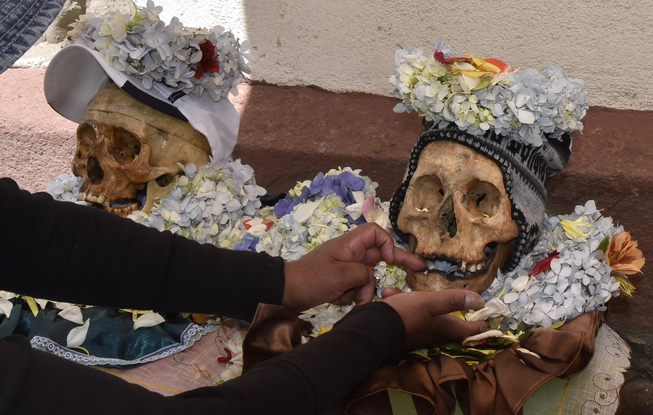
1. Depth of pixel (450, 99) from the viewer?
approximately 0.845 m
2. closest to cam between the skull with knitted cap seen at (478, 164) and the white brimmed hat seen at (176, 103)?
the skull with knitted cap
3. Let me know the depth of the skull with white hat seen at (143, 104).
approximately 1.007 m
4. the human skull seen at (457, 218) further than 0.6 m from cam
True or false?
true
5. How far away does pixel (372, 147) sit from the point where this was shot?
approximately 1.180 m
6. In this picture, how far from the camera is pixel (446, 169)?
approximately 0.854 m
